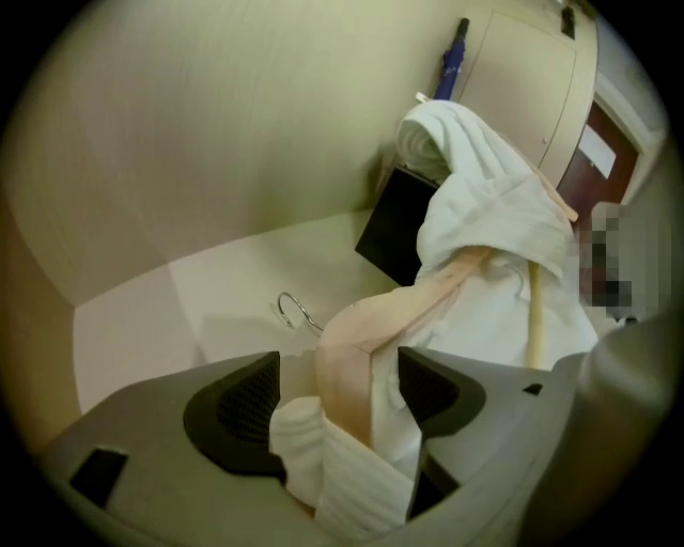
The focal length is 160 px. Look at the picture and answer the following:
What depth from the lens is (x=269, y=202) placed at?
0.907 feet

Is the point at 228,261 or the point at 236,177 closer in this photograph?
the point at 236,177

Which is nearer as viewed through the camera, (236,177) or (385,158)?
(236,177)

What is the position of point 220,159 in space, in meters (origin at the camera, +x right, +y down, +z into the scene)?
(-0.162, -0.150, 0.162)

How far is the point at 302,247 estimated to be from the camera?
32.6 centimetres

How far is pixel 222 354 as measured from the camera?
152 mm

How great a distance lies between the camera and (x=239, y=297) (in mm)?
208

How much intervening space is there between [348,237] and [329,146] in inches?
8.36

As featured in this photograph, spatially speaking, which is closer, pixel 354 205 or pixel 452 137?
pixel 452 137

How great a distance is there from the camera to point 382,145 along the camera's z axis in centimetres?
39.0

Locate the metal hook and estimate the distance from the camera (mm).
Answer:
[304,311], 231 mm

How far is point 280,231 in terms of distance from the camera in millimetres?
334

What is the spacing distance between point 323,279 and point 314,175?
22.1 cm

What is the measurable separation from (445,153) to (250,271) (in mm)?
362

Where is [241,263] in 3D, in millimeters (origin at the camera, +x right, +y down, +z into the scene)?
(-167, -12, 245)

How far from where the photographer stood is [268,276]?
25.1 cm

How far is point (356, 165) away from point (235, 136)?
1.001 feet

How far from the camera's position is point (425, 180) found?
0.751ft
